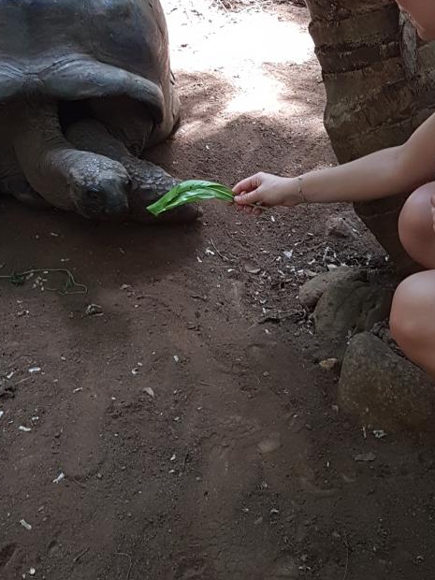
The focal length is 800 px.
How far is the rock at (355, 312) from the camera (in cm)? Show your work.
Opposite edges: (315, 334), (396, 278)
True span: about 32.5 cm
Span in the image = sqrt((396 - 315)^2 + (334 - 278)^2) = 98 px
Distance from the camera = focal length * true span / span in the image = 800 * 32.5 / 98 = 265.3 cm
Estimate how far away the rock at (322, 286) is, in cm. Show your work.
Opposite edges: (302, 308), (350, 267)
True span: about 21.8 cm
Span in the image = sqrt((350 - 302)^2 + (308 - 267)^2) = 63 px
Distance from the camera = focal length * true span / span in the image = 800 * 21.8 / 63 = 276.8 cm
